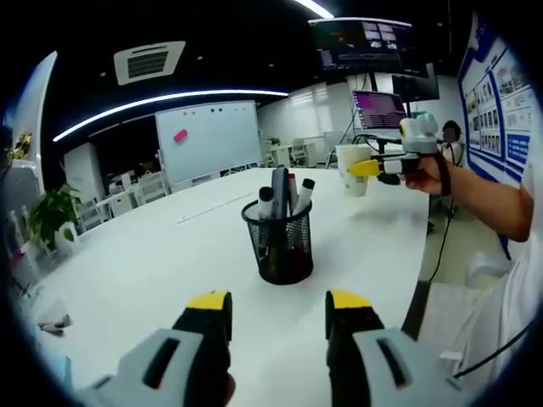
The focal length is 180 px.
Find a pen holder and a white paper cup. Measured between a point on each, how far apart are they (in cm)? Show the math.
Pen holder: pixel (282, 241), depth ≈ 19.6 cm
White paper cup: pixel (351, 154), depth ≈ 29.7 cm
Gap in the image plane ≈ 18.6 cm
Depth gap = 29.7 - 19.6 = 10.1 cm
Total distance = √(gap in the image plane² + depth gap²) = √(18.6² + 10.1²) = 21.2 cm
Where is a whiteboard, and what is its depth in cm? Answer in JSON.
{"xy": [221, 140], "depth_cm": 135.7}
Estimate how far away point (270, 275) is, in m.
0.221
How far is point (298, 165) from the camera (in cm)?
493.7
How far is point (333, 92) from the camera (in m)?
4.099
